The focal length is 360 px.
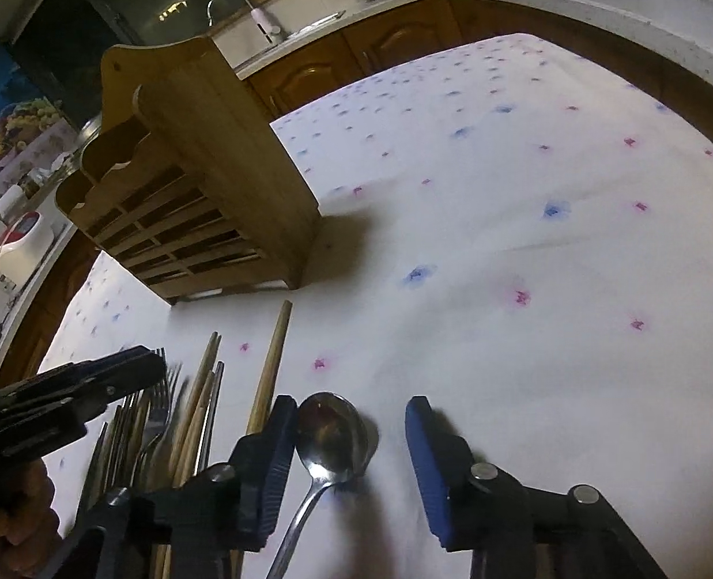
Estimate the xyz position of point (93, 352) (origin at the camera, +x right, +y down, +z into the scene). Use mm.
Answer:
(-278, 61, 296)

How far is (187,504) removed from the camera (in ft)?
0.202

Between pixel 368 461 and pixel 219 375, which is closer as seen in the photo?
pixel 368 461

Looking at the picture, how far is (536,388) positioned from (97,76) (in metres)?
2.476

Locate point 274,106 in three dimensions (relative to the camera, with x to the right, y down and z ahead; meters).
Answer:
(-0.276, -0.636, 1.086)

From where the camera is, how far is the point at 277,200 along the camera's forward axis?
19.0 cm

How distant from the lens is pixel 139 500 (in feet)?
0.208

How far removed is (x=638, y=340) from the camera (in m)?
0.095

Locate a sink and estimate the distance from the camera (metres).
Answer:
(284, 34), 1.240 metres

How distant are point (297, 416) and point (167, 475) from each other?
10.1 centimetres

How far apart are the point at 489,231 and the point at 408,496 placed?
4.71 inches

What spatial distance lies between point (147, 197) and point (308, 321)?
0.361ft

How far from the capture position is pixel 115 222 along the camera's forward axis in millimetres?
183

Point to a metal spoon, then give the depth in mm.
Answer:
(330, 441), 113 mm

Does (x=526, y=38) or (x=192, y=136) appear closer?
(x=192, y=136)

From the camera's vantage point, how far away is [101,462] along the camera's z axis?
0.180 metres

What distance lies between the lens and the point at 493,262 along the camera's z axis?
0.479 feet

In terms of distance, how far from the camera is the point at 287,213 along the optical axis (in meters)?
0.198

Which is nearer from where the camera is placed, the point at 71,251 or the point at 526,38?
the point at 526,38
